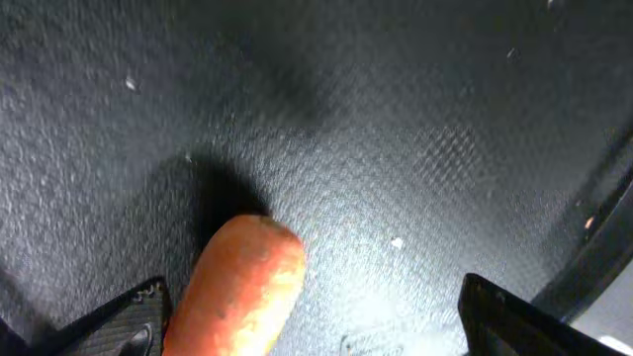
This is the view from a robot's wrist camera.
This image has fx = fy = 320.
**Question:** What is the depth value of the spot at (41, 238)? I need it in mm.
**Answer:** 91 mm

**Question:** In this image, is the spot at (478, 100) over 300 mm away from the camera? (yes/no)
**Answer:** no

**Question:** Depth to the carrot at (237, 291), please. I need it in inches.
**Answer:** 3.5 in

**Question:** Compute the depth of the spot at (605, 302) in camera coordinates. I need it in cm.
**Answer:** 22.8 cm

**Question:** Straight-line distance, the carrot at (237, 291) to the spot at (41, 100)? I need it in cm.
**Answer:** 7.0 cm

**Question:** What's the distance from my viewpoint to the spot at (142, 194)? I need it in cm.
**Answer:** 9.7 cm

